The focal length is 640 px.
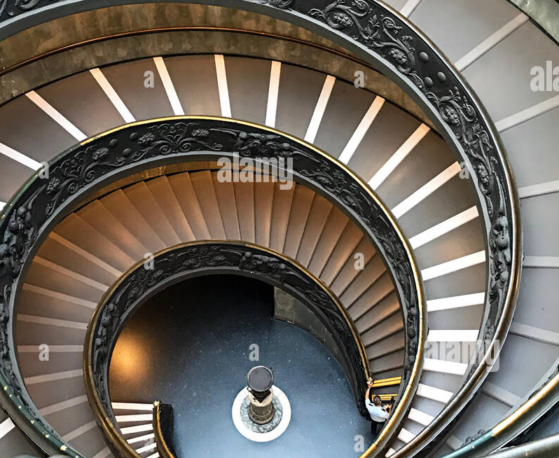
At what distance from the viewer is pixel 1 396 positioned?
7039mm

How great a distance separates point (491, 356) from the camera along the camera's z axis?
20.7 feet

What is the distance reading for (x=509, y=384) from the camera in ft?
21.6

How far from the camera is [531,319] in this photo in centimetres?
687

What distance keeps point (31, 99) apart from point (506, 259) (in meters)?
8.08

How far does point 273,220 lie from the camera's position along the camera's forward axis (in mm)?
12843

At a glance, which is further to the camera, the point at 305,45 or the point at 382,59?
the point at 305,45

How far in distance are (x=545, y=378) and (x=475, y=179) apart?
3.30 meters

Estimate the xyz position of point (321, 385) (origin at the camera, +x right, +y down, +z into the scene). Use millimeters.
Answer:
(859, 3246, 13540)

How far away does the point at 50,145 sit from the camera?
34.0ft

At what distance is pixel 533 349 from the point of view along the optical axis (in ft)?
21.9

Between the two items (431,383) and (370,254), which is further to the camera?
(370,254)

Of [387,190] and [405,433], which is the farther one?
[387,190]

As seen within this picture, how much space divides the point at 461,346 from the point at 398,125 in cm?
429

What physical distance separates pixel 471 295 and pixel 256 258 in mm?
4715

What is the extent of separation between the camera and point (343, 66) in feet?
38.0

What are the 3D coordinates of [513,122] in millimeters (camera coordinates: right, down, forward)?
(2880, -1324, 8005)

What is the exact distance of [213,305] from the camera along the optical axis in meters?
14.7

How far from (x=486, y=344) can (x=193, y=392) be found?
809cm

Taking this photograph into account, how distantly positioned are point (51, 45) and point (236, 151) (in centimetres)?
364

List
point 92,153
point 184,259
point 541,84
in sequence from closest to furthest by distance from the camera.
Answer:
point 541,84
point 92,153
point 184,259

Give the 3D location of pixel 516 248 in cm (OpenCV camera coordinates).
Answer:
(239, 19, 659)

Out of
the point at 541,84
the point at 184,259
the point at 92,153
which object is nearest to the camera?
the point at 541,84
